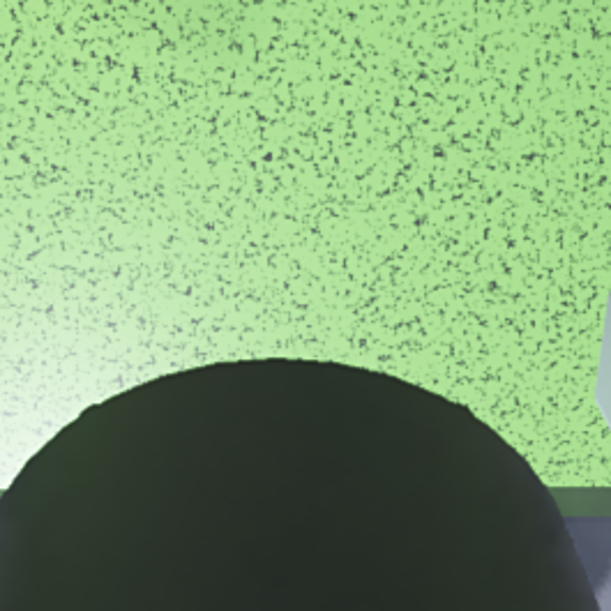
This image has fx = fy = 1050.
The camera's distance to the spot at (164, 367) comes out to 12 in.
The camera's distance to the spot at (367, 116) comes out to 11 in.
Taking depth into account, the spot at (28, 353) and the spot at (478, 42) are 6 in apart.
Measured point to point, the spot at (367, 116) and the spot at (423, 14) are 1 in apart.
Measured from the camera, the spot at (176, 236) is 11 in away.
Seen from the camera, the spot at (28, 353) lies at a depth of 12 in.
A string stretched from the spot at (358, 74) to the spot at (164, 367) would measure 4 in.
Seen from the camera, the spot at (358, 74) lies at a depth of 11 in.
